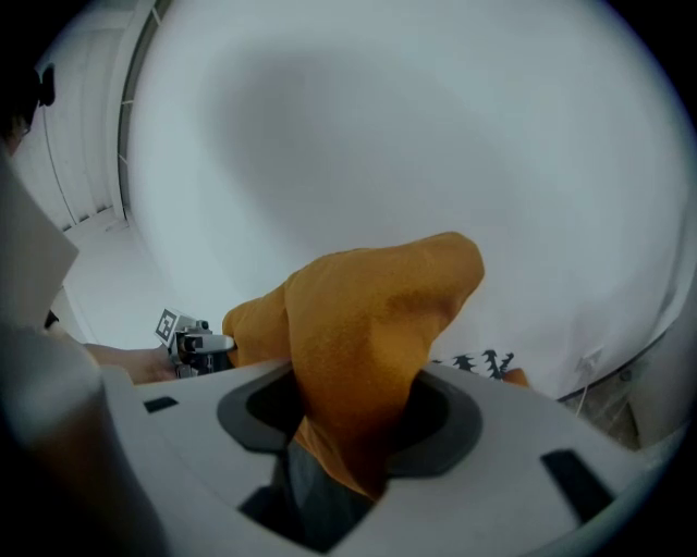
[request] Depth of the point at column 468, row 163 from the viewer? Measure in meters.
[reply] 0.161 metres
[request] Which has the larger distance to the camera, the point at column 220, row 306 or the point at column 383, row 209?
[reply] the point at column 220, row 306
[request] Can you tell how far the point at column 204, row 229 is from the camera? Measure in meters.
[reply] 0.427 metres
